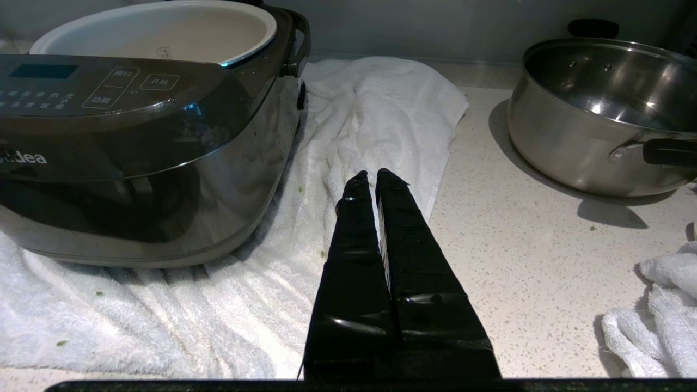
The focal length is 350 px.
The camera is separated from pixel [576, 326] by thirty-two centimetres.
In the real scene, pixel [515, 318] and pixel [330, 38] are separated by fifty-four centimetres, point to point.
In this image, the depth of pixel [695, 161] is roughly thirty-one centimetres.
In camera coordinates, pixel [515, 318] has a depth of thirty-three centimetres.
Pixel [495, 279] lies at roughly thirty-five centimetres from the camera.
The image puts pixel [330, 38] at a depth of sixty-three centimetres.
The distance between the lens and pixel [475, 239] is thirty-nine centimetres.
